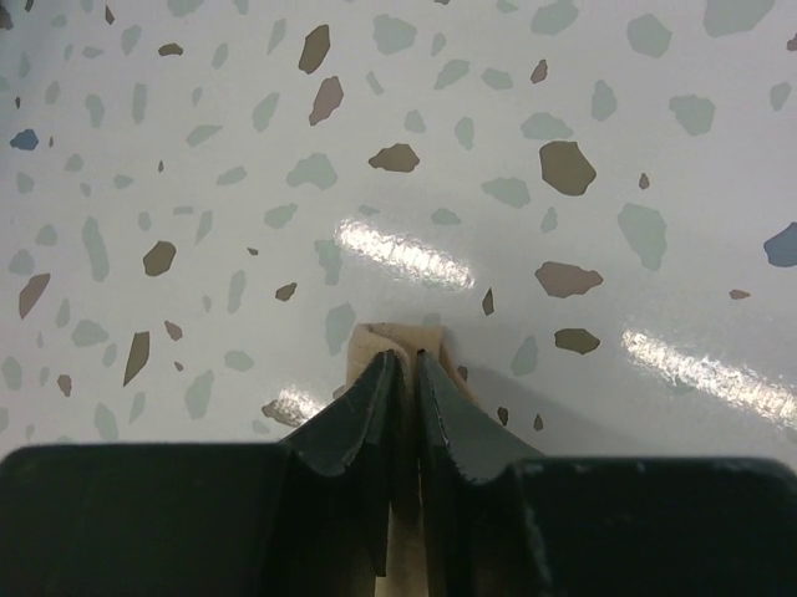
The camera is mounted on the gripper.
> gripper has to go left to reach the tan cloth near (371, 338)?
Yes.
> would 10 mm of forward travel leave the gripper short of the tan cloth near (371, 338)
Yes.
